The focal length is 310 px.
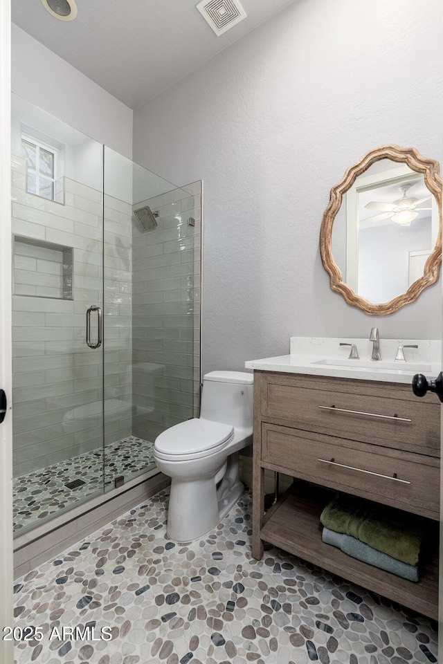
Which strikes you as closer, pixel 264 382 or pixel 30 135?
pixel 264 382

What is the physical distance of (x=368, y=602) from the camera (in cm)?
117

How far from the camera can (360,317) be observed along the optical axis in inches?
61.8

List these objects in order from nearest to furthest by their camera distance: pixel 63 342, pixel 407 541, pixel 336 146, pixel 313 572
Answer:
1. pixel 407 541
2. pixel 313 572
3. pixel 336 146
4. pixel 63 342

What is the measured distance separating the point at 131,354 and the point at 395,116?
2053mm

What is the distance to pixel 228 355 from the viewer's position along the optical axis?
2098mm

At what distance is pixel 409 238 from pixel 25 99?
2.22m

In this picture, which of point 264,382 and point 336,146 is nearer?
point 264,382

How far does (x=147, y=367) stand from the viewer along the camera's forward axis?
7.45ft

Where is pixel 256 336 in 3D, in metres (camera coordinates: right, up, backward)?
(0.22, -0.03, -1.95)

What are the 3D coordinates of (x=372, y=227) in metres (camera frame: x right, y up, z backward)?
(0.75, 0.52, -1.54)

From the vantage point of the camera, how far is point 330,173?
1646mm

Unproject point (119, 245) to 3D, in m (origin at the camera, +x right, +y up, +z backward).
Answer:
(-0.71, 0.60, -2.14)

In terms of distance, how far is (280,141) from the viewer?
1818 mm

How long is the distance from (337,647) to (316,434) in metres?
0.67

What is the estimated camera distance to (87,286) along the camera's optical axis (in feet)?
6.48

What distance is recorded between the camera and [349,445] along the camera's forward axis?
45.0 inches

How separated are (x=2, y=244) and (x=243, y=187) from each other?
164 centimetres

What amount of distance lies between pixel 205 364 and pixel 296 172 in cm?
136

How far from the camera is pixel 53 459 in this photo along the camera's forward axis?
6.23 ft

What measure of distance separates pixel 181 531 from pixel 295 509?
57 cm

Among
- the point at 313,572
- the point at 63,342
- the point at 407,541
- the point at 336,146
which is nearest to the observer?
the point at 407,541

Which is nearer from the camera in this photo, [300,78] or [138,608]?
[138,608]
